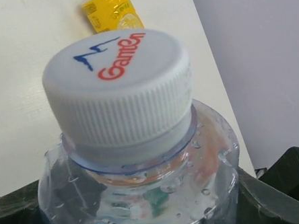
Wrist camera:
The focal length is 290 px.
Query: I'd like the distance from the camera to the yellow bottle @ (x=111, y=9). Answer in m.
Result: Maybe 0.422m.
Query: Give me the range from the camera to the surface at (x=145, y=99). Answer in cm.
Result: Maybe 7.1cm.
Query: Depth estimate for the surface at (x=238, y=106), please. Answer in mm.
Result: 771mm or so.
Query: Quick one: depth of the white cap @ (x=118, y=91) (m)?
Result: Close to 0.070m.
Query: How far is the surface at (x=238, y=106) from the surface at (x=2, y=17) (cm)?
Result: It comes to 58.7cm.
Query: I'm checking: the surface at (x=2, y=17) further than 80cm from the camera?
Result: no
